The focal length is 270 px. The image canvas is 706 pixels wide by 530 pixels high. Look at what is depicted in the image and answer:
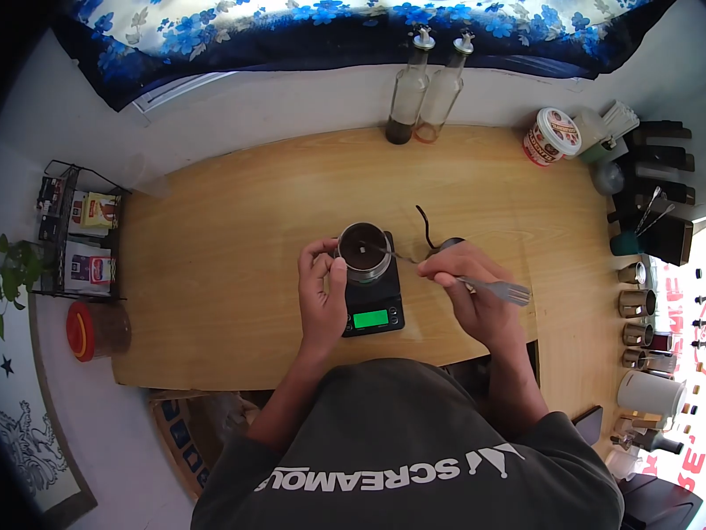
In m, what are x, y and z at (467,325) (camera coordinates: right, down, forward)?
(0.113, 0.060, 0.249)

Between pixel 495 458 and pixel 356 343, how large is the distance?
0.351 m

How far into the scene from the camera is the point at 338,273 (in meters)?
0.334

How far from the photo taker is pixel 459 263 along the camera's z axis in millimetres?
215

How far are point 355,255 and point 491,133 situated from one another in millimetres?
516

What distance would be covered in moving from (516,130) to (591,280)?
0.455m

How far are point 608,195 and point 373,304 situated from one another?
2.591ft

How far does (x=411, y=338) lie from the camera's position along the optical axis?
50.6 centimetres

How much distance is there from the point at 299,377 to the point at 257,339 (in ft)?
0.717

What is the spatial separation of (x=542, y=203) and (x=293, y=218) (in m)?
0.599

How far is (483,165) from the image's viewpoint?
569 mm

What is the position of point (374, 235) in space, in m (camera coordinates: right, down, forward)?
(0.027, -0.038, 0.354)

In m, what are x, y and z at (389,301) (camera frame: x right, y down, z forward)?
(0.070, 0.070, 0.518)

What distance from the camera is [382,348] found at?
499 millimetres

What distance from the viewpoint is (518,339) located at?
0.812ft

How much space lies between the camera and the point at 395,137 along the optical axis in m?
0.554

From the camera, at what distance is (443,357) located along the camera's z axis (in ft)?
1.629

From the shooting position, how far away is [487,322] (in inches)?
9.07
